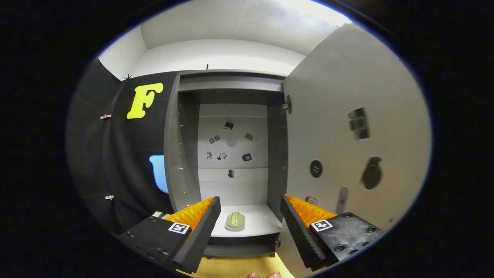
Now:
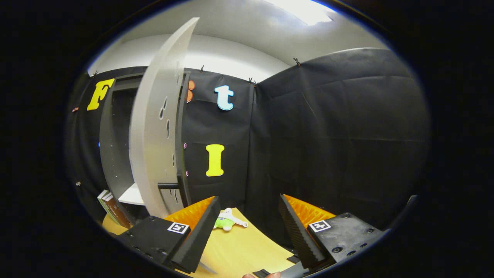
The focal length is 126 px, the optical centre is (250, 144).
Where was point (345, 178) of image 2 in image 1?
out of view
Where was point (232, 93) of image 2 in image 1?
hidden
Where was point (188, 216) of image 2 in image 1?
on the gripper
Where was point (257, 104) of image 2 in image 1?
hidden
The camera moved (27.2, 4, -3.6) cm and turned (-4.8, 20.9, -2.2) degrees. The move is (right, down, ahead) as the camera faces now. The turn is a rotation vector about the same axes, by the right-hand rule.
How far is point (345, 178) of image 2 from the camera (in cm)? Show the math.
Same point in image 1: out of view, so can't triangulate
Depth ≈ 51.3 cm
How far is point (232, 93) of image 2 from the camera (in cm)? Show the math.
Same point in image 1: hidden, so can't triangulate
Depth ≈ 117.0 cm
